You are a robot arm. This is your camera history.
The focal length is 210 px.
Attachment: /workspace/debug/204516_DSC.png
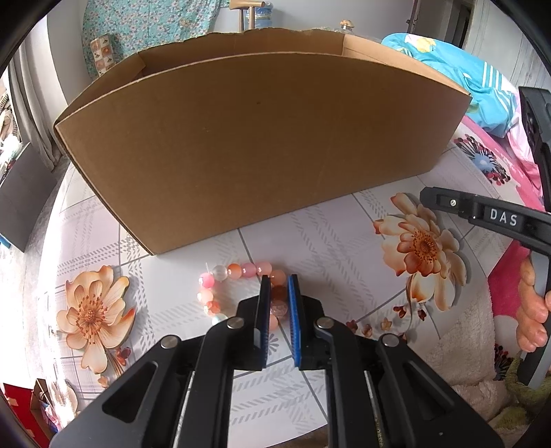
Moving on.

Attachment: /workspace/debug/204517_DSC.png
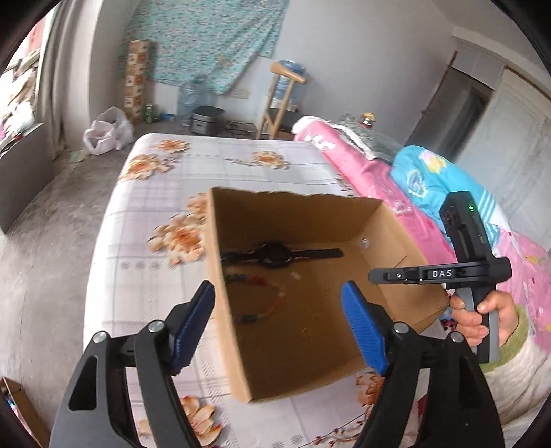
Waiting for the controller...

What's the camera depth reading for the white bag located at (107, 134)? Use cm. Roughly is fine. It's 99 cm away.
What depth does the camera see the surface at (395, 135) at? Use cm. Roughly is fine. 202 cm.
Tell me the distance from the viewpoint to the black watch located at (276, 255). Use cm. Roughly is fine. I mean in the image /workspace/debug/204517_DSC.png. It's 32 cm away.
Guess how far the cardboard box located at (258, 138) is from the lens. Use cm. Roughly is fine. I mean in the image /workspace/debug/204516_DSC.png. It's roughly 9 cm from the lens.
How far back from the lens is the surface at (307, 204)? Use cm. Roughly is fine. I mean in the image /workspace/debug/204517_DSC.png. Estimated at 30 cm.
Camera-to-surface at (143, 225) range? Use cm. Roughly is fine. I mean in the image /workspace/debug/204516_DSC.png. Roughly 10 cm.
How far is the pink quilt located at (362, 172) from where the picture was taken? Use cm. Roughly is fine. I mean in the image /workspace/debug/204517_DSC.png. It's 61 cm away.
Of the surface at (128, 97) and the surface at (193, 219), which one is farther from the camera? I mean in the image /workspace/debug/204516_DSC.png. The surface at (193, 219) sits farther back.
